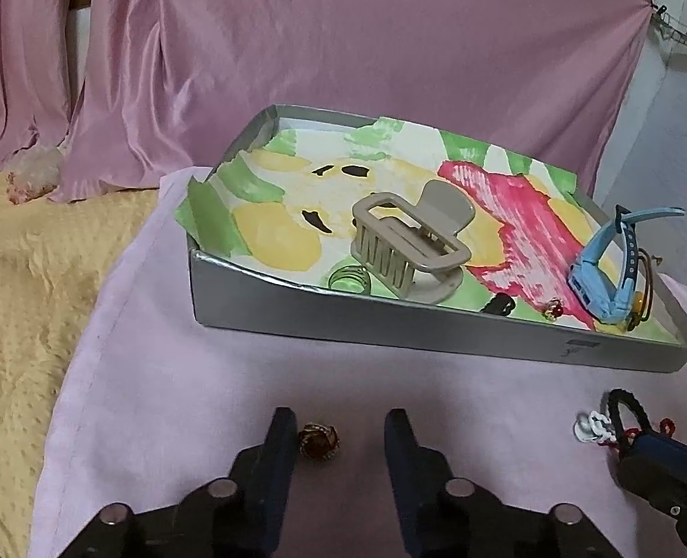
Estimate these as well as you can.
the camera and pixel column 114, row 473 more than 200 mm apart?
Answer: No.
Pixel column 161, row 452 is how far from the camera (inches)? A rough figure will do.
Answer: 4
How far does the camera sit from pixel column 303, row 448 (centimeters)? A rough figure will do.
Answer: 11
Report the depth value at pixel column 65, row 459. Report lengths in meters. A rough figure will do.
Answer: 0.09
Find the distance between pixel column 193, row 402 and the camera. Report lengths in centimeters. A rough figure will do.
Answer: 12
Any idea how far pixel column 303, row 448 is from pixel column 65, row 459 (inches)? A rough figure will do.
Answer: 3
